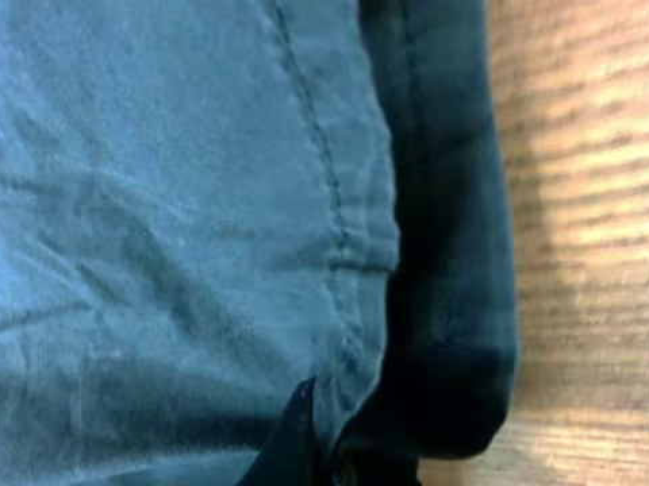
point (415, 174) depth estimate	76 millimeters.
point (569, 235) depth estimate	70 millimeters.
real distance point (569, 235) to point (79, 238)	120 millimeters.
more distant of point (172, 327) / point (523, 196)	Point (172, 327).
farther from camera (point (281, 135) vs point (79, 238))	Point (79, 238).
